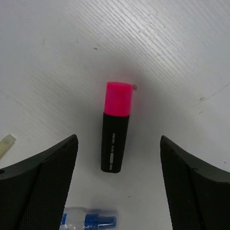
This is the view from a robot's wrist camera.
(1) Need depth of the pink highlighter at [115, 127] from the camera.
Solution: 19.5 cm
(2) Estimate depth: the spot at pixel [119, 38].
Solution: 18.5 cm
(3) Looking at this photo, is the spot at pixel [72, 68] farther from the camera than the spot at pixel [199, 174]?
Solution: Yes
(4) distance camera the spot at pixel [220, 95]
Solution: 19.4 cm
